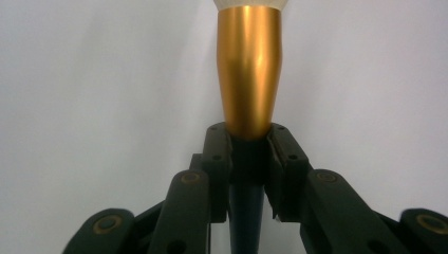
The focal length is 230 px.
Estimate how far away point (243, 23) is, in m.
0.071
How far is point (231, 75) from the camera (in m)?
0.076
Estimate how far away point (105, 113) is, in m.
0.137
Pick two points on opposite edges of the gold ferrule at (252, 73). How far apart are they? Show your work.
True size ≈ 2.1 cm
Opposite edges: (219, 73), (279, 73)
Size in the image = 279 - 219 = 60 px
